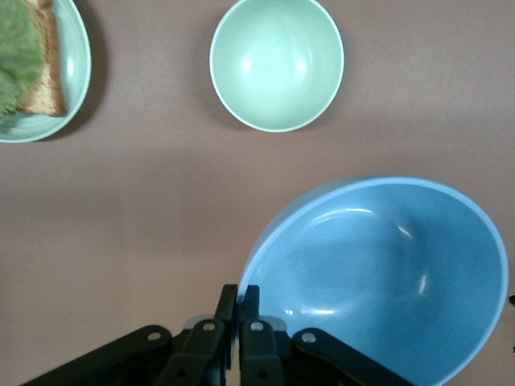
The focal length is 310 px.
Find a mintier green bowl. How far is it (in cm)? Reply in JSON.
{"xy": [275, 63], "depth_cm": 35.7}
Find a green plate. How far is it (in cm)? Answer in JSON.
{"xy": [76, 76], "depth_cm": 35.1}
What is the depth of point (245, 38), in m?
0.337
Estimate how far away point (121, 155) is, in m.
0.387
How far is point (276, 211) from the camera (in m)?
0.417
